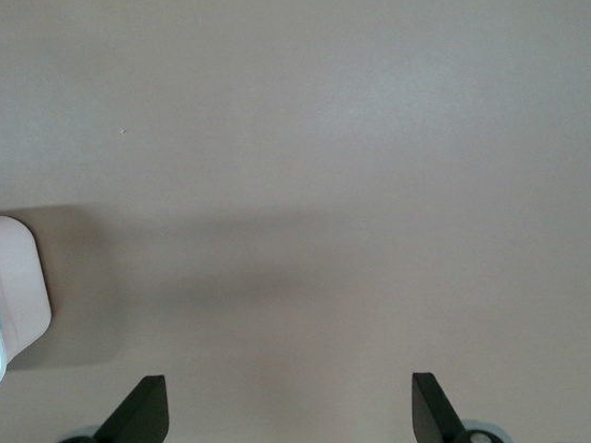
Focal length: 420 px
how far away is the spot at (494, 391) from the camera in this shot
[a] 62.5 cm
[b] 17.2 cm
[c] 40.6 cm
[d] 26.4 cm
a

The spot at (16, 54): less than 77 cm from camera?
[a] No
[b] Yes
b

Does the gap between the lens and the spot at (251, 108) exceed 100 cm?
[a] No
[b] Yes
a

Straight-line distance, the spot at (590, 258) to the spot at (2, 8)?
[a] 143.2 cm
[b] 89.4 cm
b

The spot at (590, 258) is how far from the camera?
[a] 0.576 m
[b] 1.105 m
a

